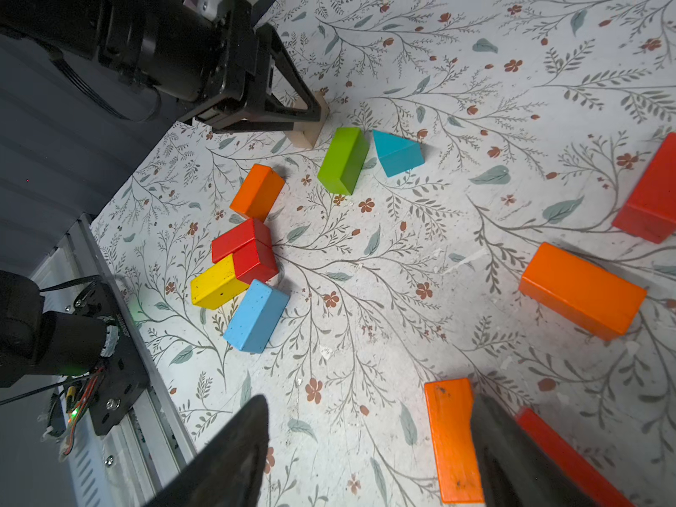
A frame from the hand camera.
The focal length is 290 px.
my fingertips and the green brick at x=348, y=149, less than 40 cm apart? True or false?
True.
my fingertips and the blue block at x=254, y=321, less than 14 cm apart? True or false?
False.
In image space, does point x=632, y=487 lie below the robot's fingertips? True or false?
True.
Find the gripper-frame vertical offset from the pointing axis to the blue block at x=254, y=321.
Down 8.1 cm.
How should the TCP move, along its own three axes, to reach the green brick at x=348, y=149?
Left 2.8 cm / up 4.2 cm / forward 24.4 cm.
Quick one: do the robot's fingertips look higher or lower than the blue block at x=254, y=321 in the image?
Lower.
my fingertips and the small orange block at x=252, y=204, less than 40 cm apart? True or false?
True.
